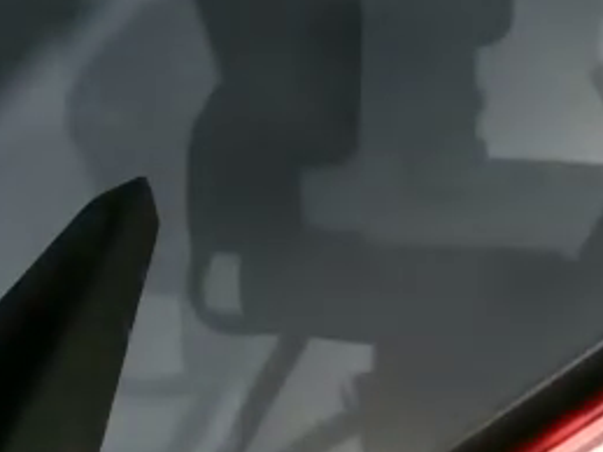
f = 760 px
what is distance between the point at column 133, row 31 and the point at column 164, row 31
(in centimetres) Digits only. 0.7
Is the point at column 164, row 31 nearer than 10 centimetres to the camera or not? no
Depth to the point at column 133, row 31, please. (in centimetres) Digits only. 18.0
